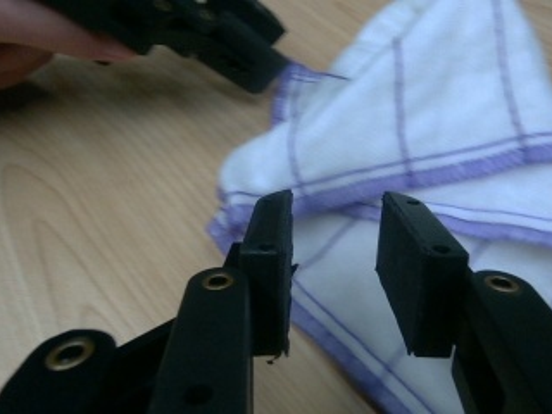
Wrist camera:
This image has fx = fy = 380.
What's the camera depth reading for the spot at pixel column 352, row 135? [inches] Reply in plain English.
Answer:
In this image, the depth of the spot at pixel column 352, row 135 is roughly 5.7 inches.
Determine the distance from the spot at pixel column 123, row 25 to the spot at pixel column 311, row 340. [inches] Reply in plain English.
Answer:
The direct distance between the spot at pixel column 123, row 25 and the spot at pixel column 311, row 340 works out to 5.6 inches.
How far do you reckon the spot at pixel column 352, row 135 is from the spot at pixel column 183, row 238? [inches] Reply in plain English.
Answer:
The segment joining the spot at pixel column 352, row 135 and the spot at pixel column 183, row 238 has a length of 3.2 inches.
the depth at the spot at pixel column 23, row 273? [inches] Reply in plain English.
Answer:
Along the camera's viewing axis, the spot at pixel column 23, row 273 is 6.0 inches out.
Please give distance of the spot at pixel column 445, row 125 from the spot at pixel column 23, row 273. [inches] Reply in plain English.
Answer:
The spot at pixel column 23, row 273 lies at a distance from the spot at pixel column 445, row 125 of about 7.0 inches.
